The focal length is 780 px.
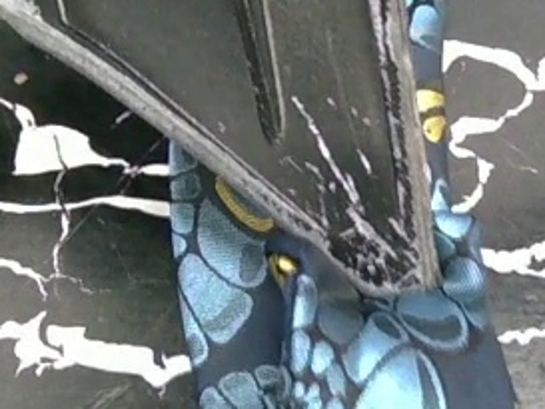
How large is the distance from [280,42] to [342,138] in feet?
0.060

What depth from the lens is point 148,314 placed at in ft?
0.554

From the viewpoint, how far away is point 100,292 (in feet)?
0.567

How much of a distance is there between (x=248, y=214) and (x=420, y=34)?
0.059 metres

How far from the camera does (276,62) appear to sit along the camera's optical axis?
134mm

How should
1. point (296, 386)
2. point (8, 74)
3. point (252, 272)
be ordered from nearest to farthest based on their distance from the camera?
point (296, 386), point (252, 272), point (8, 74)

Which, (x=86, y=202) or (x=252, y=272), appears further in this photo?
(x=86, y=202)

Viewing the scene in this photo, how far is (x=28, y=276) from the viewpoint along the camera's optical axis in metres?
0.177

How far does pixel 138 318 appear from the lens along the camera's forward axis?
0.553 ft

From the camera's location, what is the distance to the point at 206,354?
0.154 meters

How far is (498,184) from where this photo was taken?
0.171 m

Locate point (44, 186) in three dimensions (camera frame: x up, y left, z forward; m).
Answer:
(0.003, 0.051, 0.188)

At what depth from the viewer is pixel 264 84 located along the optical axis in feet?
0.436

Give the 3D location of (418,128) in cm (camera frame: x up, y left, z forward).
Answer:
(1.2, -2.4, 13.1)

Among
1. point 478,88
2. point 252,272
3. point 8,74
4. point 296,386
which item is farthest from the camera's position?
point 8,74

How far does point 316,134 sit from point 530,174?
6.2 cm

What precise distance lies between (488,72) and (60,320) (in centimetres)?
11.2

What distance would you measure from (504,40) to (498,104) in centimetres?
1.8

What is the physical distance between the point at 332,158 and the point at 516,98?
0.222ft

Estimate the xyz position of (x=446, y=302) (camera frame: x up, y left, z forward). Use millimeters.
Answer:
(-17, -30, 131)

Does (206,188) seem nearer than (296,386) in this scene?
No

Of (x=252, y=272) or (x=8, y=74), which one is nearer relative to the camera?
(x=252, y=272)

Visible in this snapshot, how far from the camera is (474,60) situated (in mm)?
187
